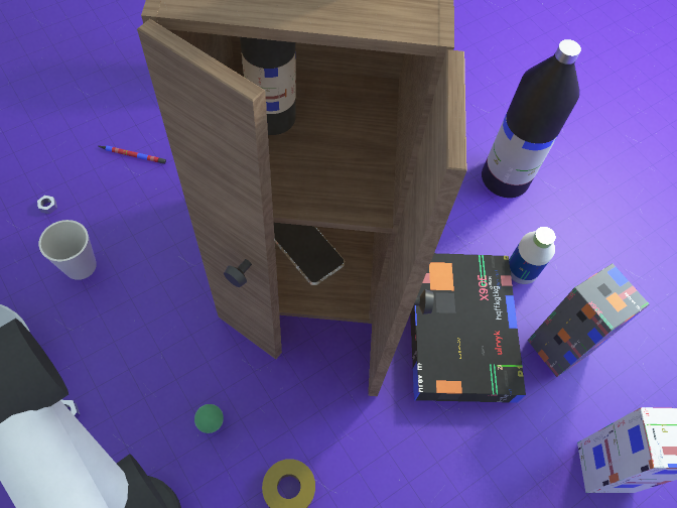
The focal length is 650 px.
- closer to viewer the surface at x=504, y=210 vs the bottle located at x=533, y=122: bottle located at x=533, y=122
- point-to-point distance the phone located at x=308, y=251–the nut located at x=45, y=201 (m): 0.444
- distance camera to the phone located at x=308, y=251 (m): 1.047
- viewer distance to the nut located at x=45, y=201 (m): 1.079
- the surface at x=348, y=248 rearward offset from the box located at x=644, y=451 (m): 0.303
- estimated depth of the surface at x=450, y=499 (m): 0.901
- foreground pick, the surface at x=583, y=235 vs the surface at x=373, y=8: surface at x=373, y=8
